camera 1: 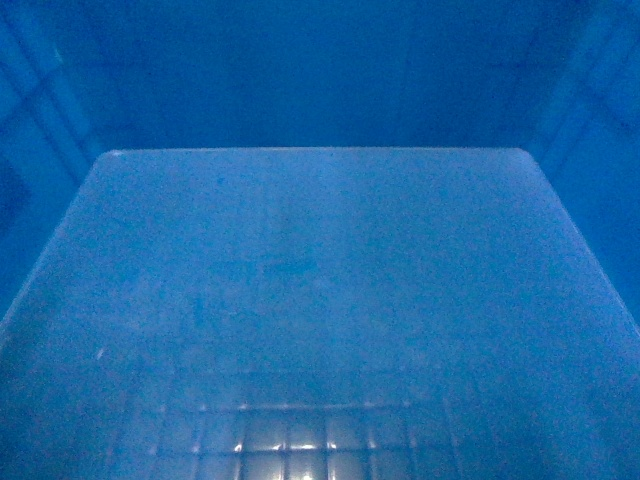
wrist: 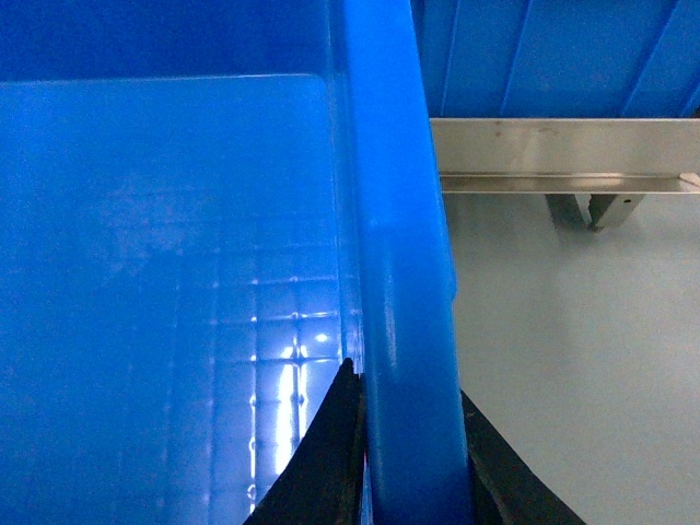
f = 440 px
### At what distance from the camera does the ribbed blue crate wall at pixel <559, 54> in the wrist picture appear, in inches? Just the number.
17.8

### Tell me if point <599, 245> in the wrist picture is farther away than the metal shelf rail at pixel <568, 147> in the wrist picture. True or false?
true

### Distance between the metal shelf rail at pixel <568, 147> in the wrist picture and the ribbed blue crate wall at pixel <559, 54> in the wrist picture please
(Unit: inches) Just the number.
4.2

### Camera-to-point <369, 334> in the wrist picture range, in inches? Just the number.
3.0

